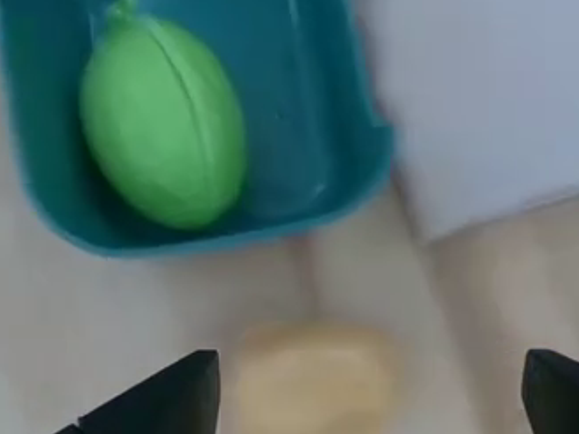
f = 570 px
- the lime-green produce @ <161, 108> depth from viewpoint: 17.4 centimeters
- the shallow teal plastic tupperware @ <262, 7> distance from viewpoint: 22.3 centimeters
- the lime-green produce @ <161, 108>_width: 5.7 centimeters
